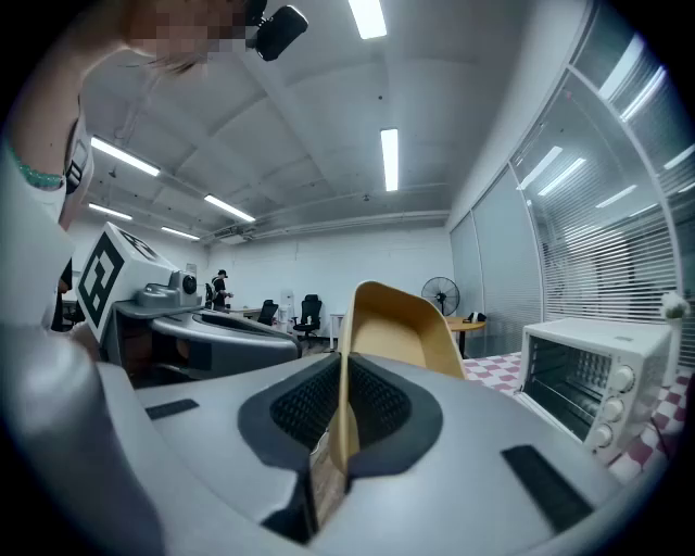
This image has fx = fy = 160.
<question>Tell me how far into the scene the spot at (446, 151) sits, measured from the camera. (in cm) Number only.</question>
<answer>224.5</answer>
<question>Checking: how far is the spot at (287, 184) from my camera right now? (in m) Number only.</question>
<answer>3.285</answer>
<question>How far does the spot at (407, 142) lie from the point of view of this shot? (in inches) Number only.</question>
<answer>87.8</answer>
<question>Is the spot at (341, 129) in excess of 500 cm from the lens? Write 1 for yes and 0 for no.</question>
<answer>0</answer>
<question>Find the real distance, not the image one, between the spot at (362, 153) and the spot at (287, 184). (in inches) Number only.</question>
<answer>69.7</answer>
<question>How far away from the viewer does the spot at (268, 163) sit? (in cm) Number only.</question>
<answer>267.1</answer>
